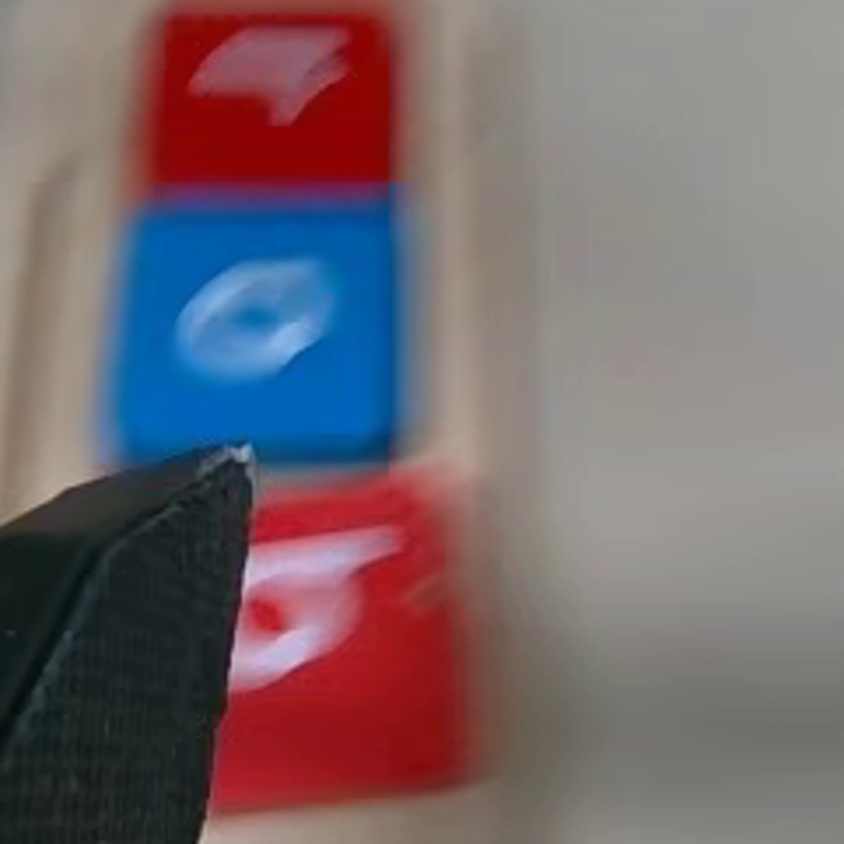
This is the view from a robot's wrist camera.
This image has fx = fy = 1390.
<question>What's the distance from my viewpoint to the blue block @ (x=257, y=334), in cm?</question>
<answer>I'd estimate 15 cm.</answer>
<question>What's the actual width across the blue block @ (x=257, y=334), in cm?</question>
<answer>Just about 3 cm.</answer>
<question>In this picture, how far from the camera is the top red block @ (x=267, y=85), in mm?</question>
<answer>It's 165 mm away.</answer>
